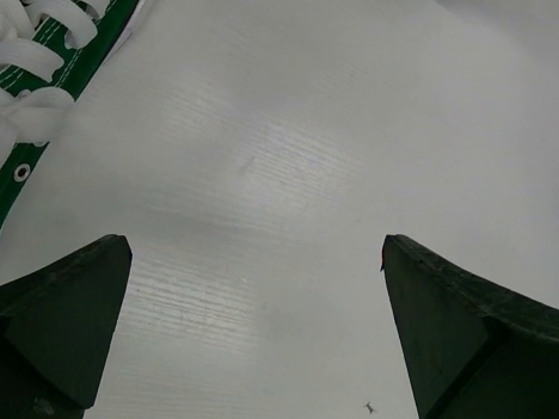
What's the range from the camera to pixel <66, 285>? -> Its depth is about 107 millimetres.
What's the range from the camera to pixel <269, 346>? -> Its depth is about 331 millimetres.
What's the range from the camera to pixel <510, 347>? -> Its depth is about 74 millimetres.
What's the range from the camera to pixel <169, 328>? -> Its depth is about 292 millimetres.
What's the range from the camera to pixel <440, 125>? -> Its depth is about 371 millimetres.
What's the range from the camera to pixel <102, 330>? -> Its depth is about 130 millimetres.
